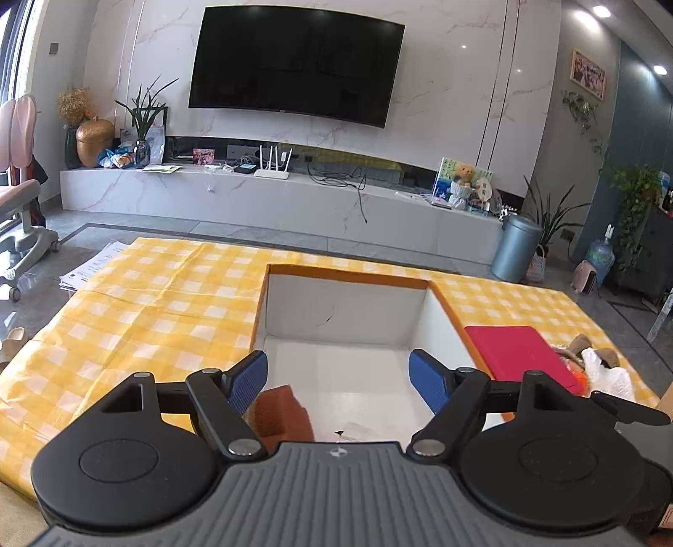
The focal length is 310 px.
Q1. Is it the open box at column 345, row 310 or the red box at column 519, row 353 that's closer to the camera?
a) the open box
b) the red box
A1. b

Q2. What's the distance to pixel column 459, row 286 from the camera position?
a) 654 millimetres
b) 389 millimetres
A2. a

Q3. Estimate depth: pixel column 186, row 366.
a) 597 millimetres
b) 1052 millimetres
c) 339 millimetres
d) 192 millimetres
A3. c

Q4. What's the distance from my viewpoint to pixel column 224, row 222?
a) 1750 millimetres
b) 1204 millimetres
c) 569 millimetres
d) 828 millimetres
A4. a

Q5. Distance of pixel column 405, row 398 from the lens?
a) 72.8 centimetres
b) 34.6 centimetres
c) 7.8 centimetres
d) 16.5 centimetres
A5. b

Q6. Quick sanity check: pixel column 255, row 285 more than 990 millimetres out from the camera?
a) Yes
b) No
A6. b

